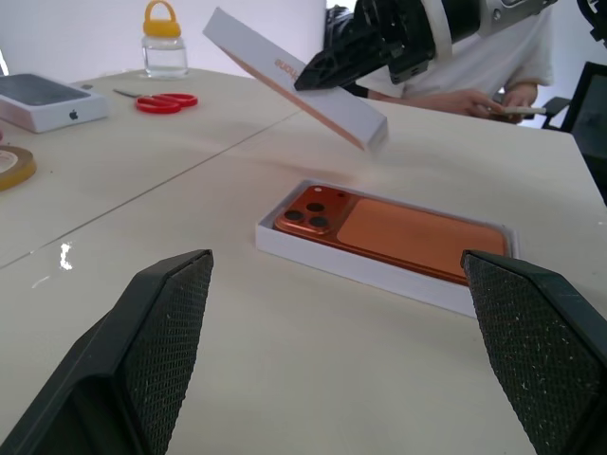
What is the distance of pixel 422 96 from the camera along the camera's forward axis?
928 mm

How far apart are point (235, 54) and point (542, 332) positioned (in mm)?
309

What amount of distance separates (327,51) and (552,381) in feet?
0.907

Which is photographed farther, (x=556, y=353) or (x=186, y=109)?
(x=186, y=109)

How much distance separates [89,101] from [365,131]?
369 mm

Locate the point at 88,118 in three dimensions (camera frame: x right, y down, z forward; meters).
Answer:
(-0.276, -0.146, 0.475)

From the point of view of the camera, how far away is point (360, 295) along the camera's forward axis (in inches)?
9.32

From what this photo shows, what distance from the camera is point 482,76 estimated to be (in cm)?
92.6

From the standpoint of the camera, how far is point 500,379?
0.276ft

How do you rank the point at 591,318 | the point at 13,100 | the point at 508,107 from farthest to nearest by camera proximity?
the point at 508,107 → the point at 13,100 → the point at 591,318

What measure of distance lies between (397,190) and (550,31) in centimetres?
87.5

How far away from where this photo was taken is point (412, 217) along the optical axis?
11.17 inches

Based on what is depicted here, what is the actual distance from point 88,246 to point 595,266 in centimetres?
36.9

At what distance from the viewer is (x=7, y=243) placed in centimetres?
25.9

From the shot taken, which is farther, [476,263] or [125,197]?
[125,197]

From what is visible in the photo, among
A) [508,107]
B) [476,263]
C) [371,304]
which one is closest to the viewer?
[476,263]

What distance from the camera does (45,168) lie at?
14.14 inches

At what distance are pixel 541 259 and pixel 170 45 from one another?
0.679 m

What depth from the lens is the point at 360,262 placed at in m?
0.239

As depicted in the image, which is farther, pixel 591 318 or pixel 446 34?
pixel 446 34

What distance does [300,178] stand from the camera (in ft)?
1.212

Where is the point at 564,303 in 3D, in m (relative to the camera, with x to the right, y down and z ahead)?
(0.048, 0.013, 0.067)

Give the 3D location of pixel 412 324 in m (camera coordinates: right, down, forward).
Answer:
(0.063, 0.055, 0.217)
